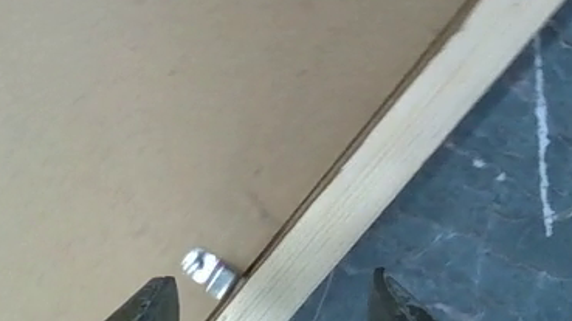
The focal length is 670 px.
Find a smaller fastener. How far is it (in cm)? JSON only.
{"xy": [208, 270], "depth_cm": 18.9}
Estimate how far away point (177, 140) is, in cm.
18.1
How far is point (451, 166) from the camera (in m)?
0.182
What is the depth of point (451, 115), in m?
0.168
